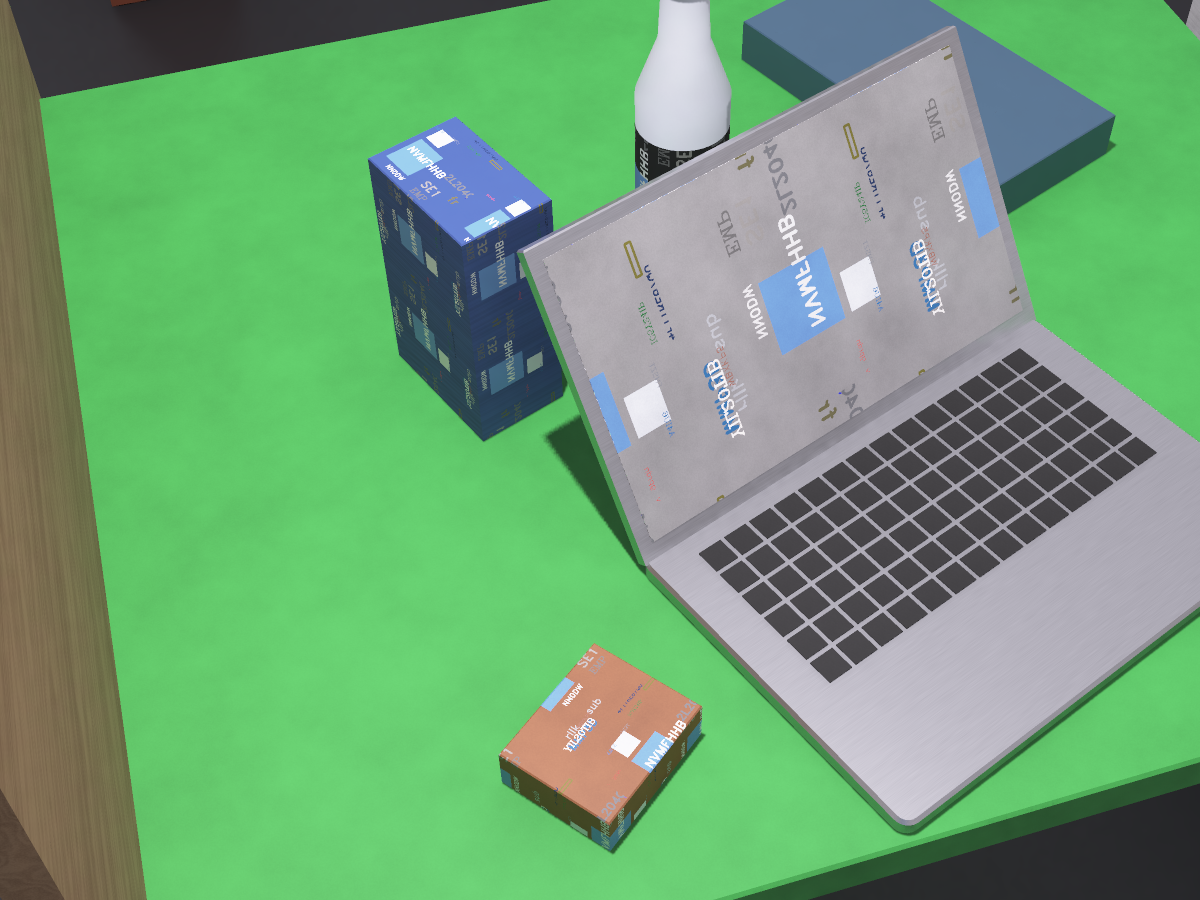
Is the spot at (819, 411) nearer the camera than the box near (601, 745) is? (Y/N) Answer: N
Is it the spot at (1192, 117) or the laptop near (871, 435) that's closer to the camera? Answer: The laptop near (871, 435) is closest.
distance from the spot at (819, 411) to the spot at (874, 390)? Answer: My estimate is 4.3 centimeters.
I'd like the distance from the camera to the spot at (776, 177). Answer: 96.7 centimeters or so.
Please give distance of the spot at (720, 431) from the box near (601, 745). Answer: I'd say 20.7 centimeters.
From this vantage point, how far off is the spot at (874, 390)? Answer: Roughly 102.9 centimeters from the viewpoint.
Depth reading at the spot at (874, 436)? Answer: It's 102.4 centimeters away.
